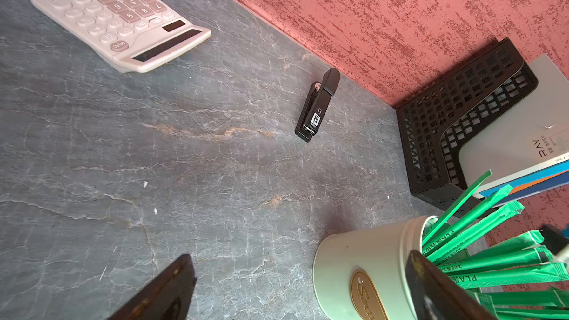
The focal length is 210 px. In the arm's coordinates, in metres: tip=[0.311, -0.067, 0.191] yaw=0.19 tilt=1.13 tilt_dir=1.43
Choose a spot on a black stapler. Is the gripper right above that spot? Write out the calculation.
Black stapler: at (322, 90)
Where the gripper would land: (202, 275)
Offset right in the image: about 0.135 m
Offset up in the image: about 0.274 m
Image right, in the arm's axes = (cos(yaw), sin(yaw)) = (cos(0.19), sin(0.19)) = (0.982, 0.189)
Image up, in the arm's axes = (-sin(yaw), cos(yaw)) = (-0.189, 0.982)
Move = offset right * image right + offset up * image up = 0.135 * (0.982, 0.189) + 0.274 * (-0.189, 0.982) = (0.081, 0.295) m
Goal = tip + move = (0.311, -0.067) + (0.081, 0.295) = (0.392, 0.228) m
Distance to move = sqrt(0.081^2 + 0.295^2) = 0.306 m
Lined up (within 0.02 m)? 0.306 >= 0.02, so no
